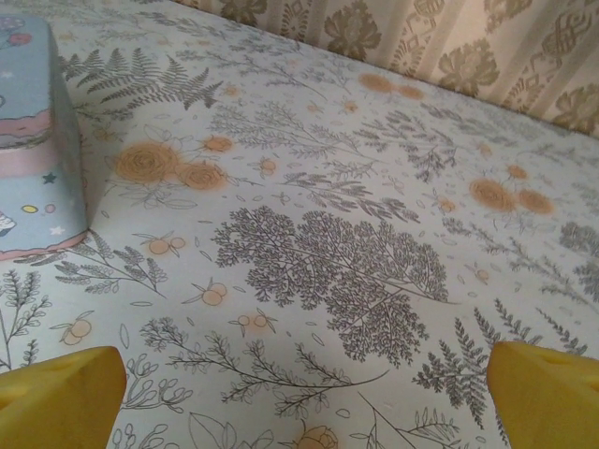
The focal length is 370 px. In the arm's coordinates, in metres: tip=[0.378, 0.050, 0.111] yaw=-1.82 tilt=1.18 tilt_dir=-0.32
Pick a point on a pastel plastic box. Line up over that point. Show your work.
Pastel plastic box: at (42, 203)
Where the gripper would land: (268, 445)
Gap right in the image ≈ -0.122 m
Gap up in the image ≈ 0.094 m
Image right, in the arm's axes = (cos(yaw), sin(yaw)) = (cos(-1.82), sin(-1.82)) = (-0.247, -0.969)
Image up, in the arm's axes = (-sin(yaw), cos(yaw)) = (0.969, -0.247)
Move = gap right * image right + gap up * image up = -0.122 * (-0.247, -0.969) + 0.094 * (0.969, -0.247) = (0.121, 0.095) m
New position = tip + move = (0.378, 0.050) + (0.121, 0.095) = (0.499, 0.145) m
Distance to move = sqrt(0.121^2 + 0.095^2) = 0.154 m
Lined up to begin with (within 0.02 m)? 0.154 >= 0.02, so no
